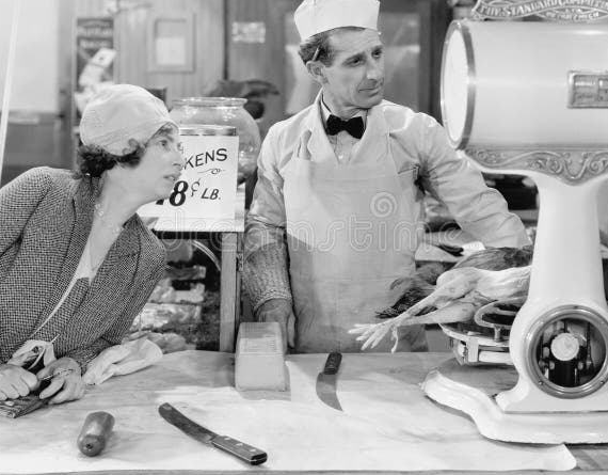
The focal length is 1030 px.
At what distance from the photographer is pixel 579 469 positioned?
1586mm

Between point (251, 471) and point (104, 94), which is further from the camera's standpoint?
point (104, 94)

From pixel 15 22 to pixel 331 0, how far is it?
1.47 metres

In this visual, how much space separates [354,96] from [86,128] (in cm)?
88

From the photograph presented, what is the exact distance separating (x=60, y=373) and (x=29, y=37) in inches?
302

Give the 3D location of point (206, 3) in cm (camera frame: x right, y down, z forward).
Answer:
(-76, -183, 804)

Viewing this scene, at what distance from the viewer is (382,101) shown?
2.93 m

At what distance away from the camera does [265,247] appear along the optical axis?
276 cm

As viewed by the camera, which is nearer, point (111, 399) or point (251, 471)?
point (251, 471)

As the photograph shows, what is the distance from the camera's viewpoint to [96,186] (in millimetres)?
2151

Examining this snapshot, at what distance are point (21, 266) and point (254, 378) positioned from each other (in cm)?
52

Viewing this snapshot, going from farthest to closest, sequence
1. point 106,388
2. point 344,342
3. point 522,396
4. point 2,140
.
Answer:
point 344,342
point 106,388
point 522,396
point 2,140

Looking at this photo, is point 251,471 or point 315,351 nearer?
point 251,471

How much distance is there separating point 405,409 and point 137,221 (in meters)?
0.73

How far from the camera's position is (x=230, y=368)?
2.13 metres

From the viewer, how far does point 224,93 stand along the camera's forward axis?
11.8 feet

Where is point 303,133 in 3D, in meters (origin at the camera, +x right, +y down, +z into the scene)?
(0.00, -0.29, 2.87)

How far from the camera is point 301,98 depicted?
26.1 ft

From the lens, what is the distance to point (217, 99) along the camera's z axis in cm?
264

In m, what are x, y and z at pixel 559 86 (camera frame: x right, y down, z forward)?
(0.40, -0.24, 1.60)

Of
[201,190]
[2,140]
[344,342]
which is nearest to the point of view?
[2,140]

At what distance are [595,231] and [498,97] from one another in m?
0.30

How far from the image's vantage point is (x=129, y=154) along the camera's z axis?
2.12 m
